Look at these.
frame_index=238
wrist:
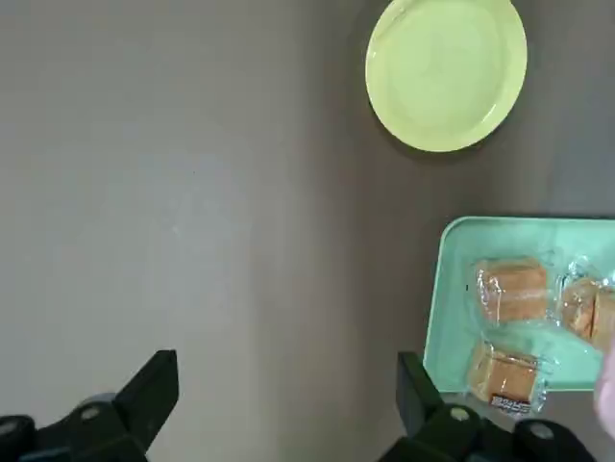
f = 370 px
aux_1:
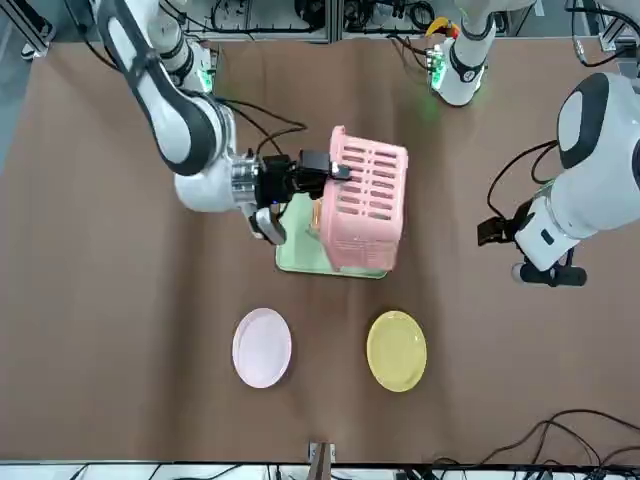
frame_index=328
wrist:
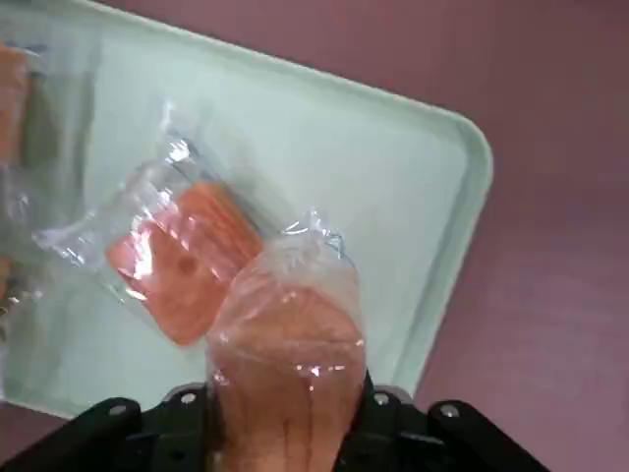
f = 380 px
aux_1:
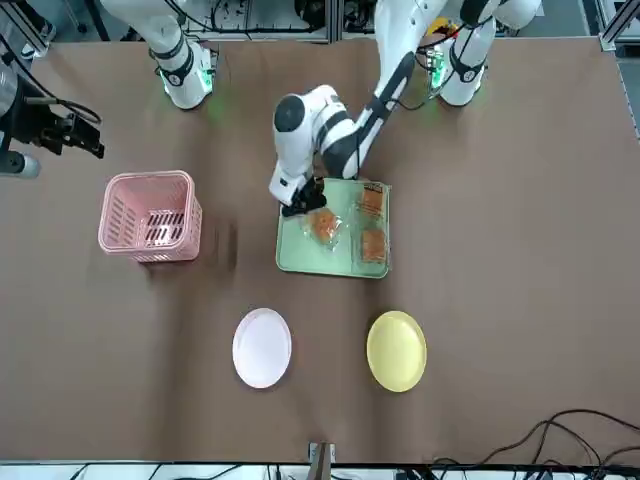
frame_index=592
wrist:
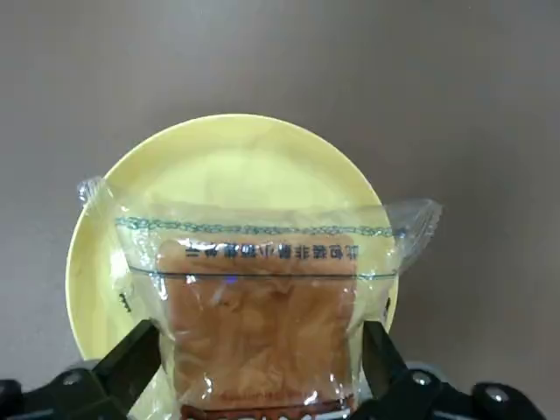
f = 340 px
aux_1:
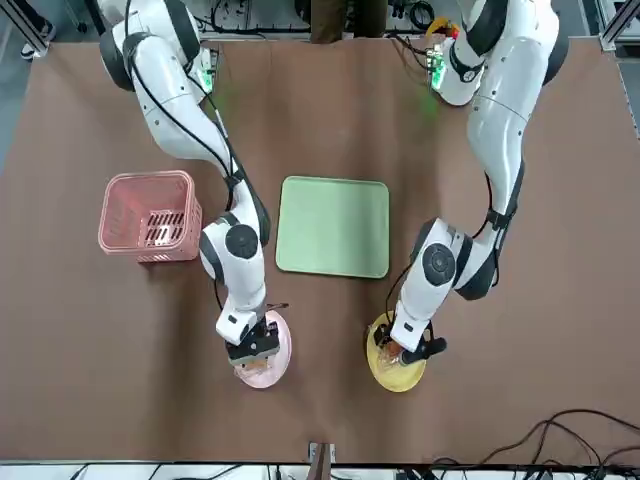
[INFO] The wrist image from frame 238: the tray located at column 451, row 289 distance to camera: 20.3 inches
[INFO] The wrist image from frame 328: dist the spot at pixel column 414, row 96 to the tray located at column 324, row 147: 2.5 inches
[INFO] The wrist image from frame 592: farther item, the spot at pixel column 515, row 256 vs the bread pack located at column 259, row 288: the spot at pixel column 515, row 256
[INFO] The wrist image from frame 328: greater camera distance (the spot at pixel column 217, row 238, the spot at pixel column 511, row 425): the spot at pixel column 511, row 425
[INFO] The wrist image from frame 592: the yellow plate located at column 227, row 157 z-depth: 8.1 inches
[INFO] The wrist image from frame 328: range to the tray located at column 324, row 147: 9.4 inches
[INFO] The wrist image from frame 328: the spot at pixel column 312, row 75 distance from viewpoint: 9.1 inches
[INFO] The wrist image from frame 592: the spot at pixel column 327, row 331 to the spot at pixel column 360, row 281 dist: 2.5 inches
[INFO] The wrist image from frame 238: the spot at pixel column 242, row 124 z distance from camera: 17.4 inches
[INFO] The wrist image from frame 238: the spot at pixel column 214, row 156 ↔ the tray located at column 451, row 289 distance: 14.1 inches
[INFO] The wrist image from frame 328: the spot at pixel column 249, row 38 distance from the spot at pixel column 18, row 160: 6.6 inches
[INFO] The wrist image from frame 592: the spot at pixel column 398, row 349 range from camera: 8.8 inches
